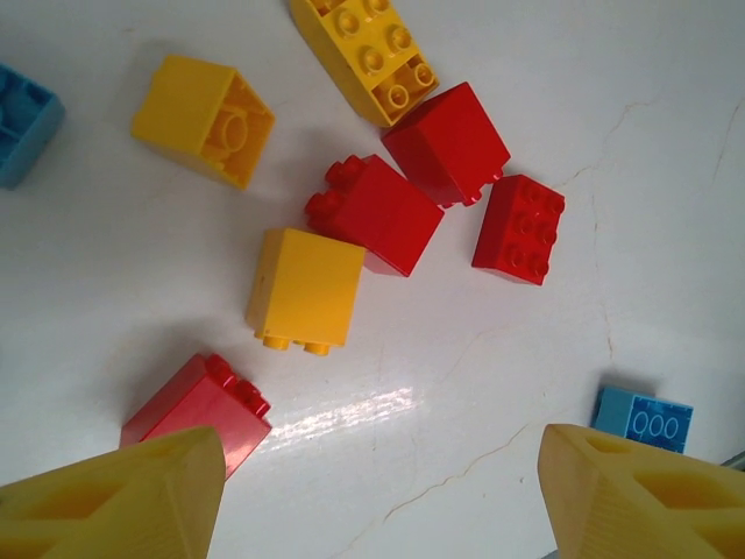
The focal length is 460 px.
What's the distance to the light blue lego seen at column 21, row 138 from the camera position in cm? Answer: Looks like 13.3 cm.
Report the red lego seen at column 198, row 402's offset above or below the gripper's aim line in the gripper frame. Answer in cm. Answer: For the arm to point straight at the red lego seen at column 198, row 402, its up/down shift in the end effector's frame is 2.9 cm down.
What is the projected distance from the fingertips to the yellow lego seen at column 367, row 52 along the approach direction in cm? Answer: Approx. 12.6 cm.
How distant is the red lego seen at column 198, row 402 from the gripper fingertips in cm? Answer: Estimated at 8.1 cm.
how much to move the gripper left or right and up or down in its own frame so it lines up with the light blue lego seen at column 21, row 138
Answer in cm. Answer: In gripper coordinates, pointing the fingers straight at the light blue lego seen at column 21, row 138 calls for a shift of 10.5 cm left and 5.2 cm up.
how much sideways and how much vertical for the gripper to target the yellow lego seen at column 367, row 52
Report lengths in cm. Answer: Needs 0.5 cm left and 7.4 cm up to point at the yellow lego seen at column 367, row 52.
